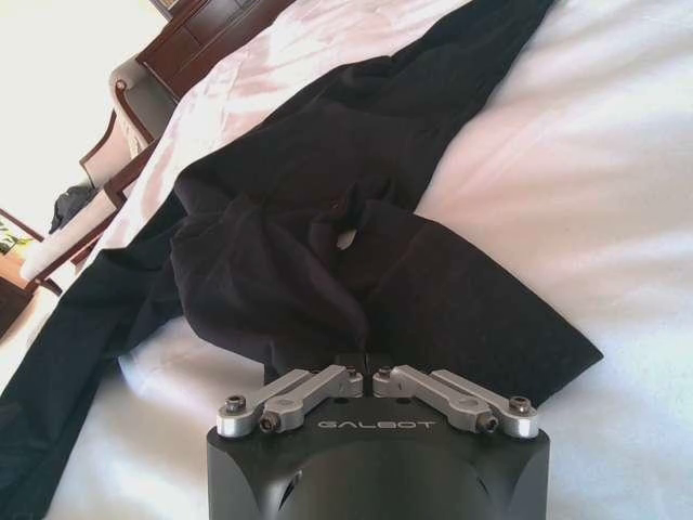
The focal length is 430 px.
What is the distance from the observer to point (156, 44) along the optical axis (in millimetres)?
2685

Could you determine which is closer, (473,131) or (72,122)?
(473,131)

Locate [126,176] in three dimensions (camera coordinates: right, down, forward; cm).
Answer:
(-85.7, -34.6, 168.3)

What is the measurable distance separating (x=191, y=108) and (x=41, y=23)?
2691mm

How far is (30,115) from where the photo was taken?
3.264 meters

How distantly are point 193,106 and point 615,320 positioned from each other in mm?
1268

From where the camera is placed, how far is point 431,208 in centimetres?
26.1

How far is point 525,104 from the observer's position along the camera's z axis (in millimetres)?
260

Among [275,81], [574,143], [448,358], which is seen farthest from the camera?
[275,81]

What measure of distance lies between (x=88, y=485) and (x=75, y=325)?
141mm

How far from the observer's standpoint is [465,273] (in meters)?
0.197

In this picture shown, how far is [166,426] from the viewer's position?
26.6 cm

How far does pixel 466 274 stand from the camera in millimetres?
196

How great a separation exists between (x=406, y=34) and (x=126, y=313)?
1.400ft

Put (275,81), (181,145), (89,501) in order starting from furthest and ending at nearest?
(181,145) > (275,81) > (89,501)

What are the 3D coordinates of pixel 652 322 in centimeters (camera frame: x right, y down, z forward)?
(10.7, 2.0, 14.5)

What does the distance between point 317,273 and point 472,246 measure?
0.285ft

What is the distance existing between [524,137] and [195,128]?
32.76 inches

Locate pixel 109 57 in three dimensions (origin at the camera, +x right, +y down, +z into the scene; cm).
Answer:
(-170.1, -150.8, 309.5)

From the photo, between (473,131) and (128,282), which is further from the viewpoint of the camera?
(128,282)

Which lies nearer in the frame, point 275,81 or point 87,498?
point 87,498

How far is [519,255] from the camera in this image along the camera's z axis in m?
0.195

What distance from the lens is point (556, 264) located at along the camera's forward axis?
18.0cm
